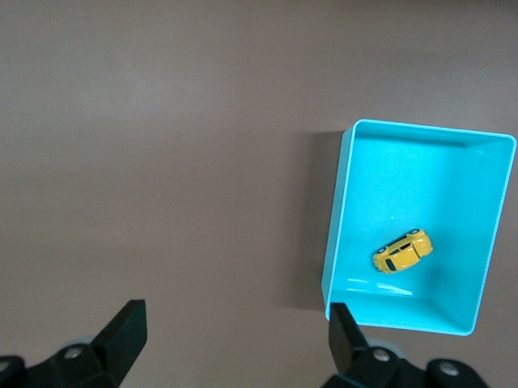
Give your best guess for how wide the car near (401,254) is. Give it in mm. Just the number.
52
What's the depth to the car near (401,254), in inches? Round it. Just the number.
21
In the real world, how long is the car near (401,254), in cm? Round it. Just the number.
10
